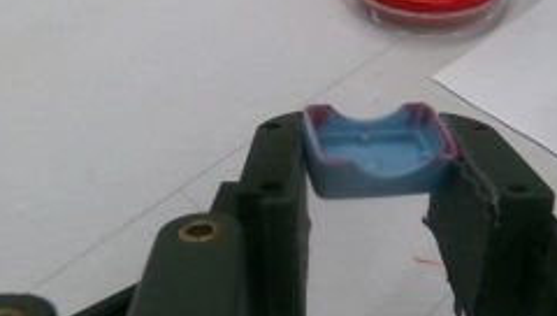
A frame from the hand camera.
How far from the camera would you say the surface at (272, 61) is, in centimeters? about 22.4 centimetres
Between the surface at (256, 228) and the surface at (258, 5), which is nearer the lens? the surface at (256, 228)
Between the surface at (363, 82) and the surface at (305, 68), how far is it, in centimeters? about 2.6 centimetres
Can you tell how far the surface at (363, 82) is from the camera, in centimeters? about 21.0 centimetres
